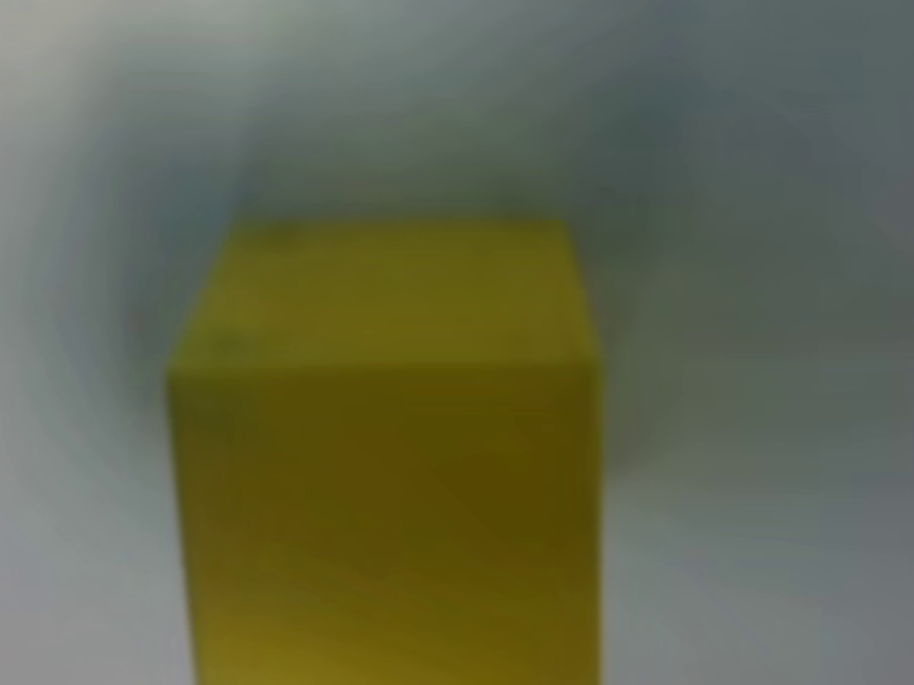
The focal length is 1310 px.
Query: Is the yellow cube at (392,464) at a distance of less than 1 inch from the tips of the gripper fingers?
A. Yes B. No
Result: A.
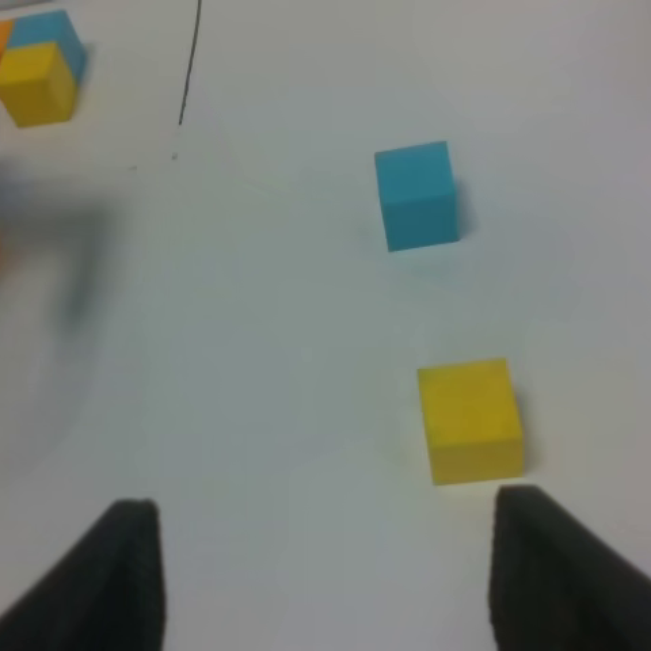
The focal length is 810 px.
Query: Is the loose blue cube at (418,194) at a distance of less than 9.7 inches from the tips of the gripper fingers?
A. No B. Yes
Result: A.
